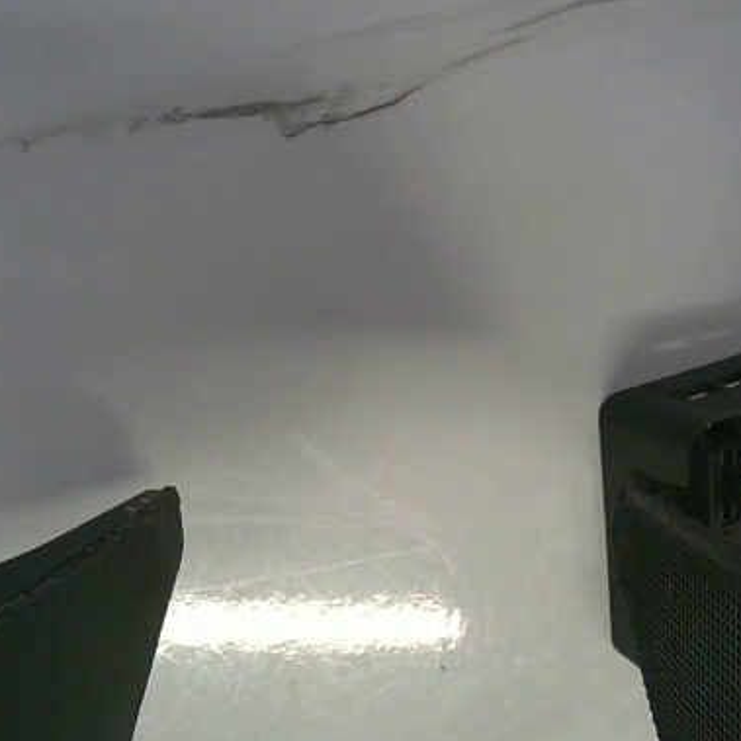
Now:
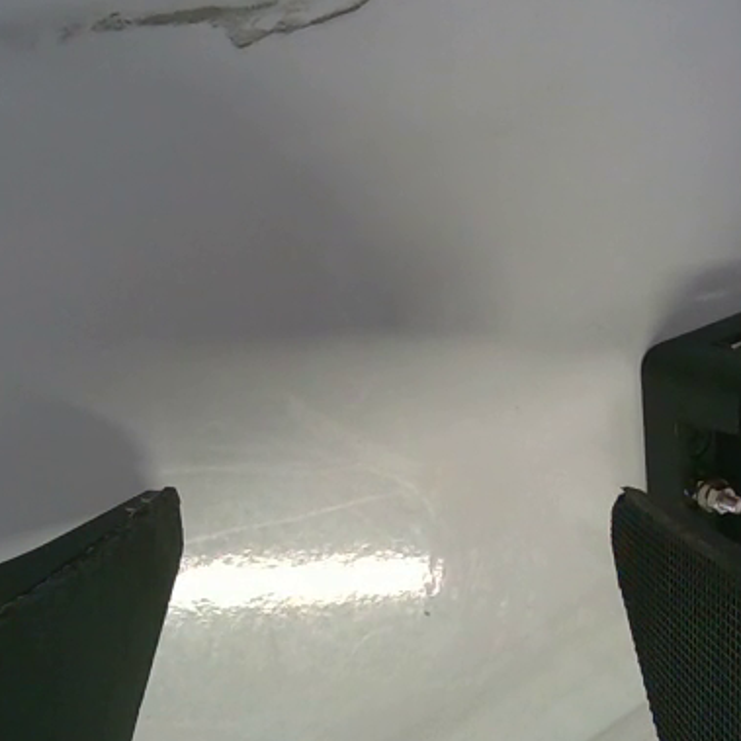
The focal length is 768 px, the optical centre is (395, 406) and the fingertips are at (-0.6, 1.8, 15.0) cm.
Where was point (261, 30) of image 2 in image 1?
[307, 122]
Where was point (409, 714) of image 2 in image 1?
out of view
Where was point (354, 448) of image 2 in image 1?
[377, 504]
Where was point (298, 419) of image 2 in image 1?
[323, 475]
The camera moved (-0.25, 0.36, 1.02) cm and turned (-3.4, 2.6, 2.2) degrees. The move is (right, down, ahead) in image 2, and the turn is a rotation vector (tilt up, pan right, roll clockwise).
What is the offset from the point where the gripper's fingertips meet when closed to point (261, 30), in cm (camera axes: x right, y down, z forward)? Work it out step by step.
Match in image 1: (307, 122)
Lens distortion: small
Corrected for the turn = (307, 122) rotated by (3.4, -2.6, -2.2) degrees = (257, 71)
Parallax in y = 71 - 30 = 41 px
Pixels from centre = 71 - 406 = -335 px
Depth = (focal length × move down - pixels from centre × move ahead) / parallax = (768 × 0.36 - (-335) × 1.02) / 41 = (276.48 - (-341.7)) / 41 = 618.18 / 41 = 15.1 cm
Right of the camera = (x - centre x) × depth / focal length = (261 - 395) × 15.1 / 768 = -2.6 cm
Down from the camera = (y - centre y) × depth / focal length = (30 - 406) × 15.1 / 768 = -7.4 cm
Offset = (right, down, depth) - fingertips = (-2.6, -7.4, 15.1) - (-0.6, 1.8, 15.0) = (-2.0, -9.2, 0.1) cm
Between the fingers? no
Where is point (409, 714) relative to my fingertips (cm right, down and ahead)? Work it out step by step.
Match in image 1: out of view, so can't triangulate
Estimated depth ≈ 20.7 cm
Right of the camera = (x - centre x) × depth / focal length = (409 - 395) × 20.7 / 768 = 0.4 cm
Down from the camera = (y - centre y) × depth / focal length = (714 - 406) × 20.7 / 768 = 8.3 cm
Offset = (right, down, depth) - fingertips = (0.4, 8.3, 20.7) - (-0.6, 1.8, 15.0) = (1.0, 6.5, 5.7) cm
Between the fingers? no
